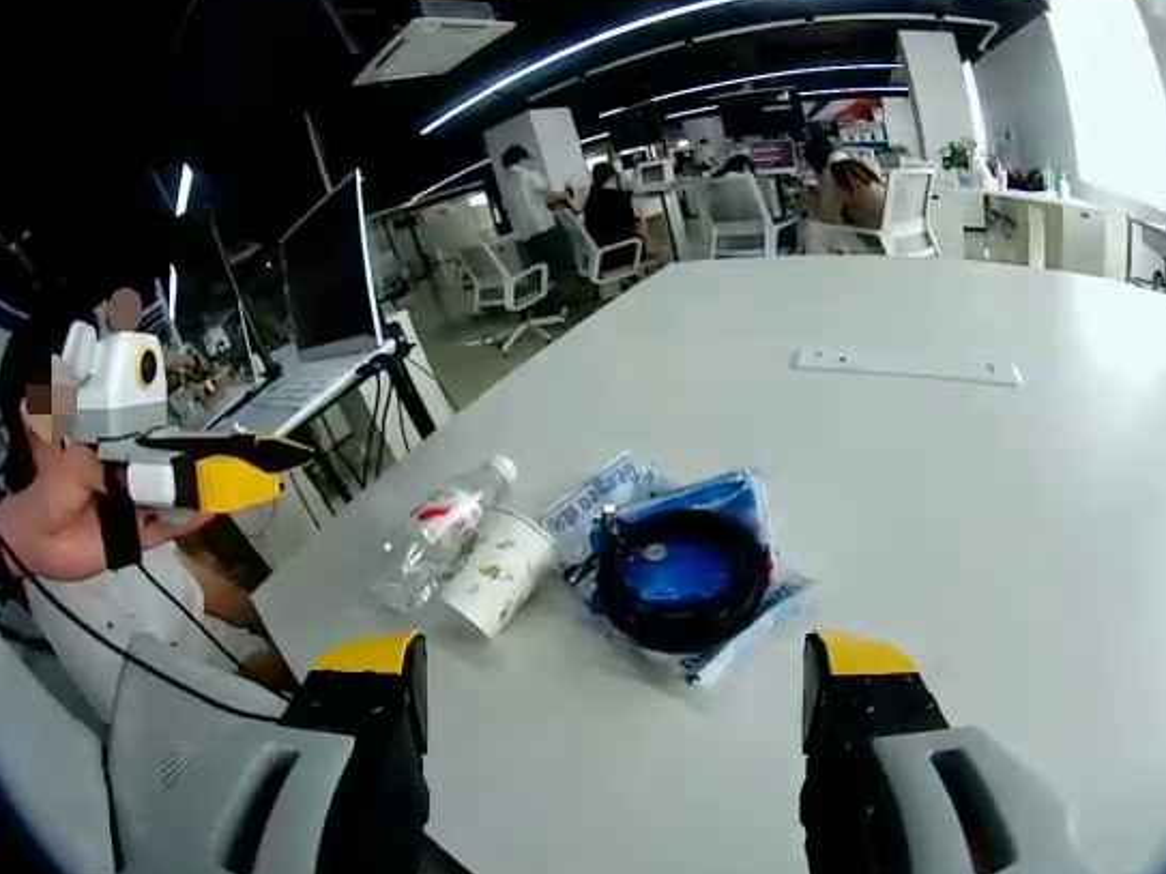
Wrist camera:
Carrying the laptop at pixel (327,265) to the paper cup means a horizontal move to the right in the frame.
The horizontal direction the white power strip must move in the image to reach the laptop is left.
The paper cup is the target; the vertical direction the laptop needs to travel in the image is down.
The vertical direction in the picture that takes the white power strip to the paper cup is down.
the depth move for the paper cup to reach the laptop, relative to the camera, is farther
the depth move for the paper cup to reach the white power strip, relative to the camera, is farther
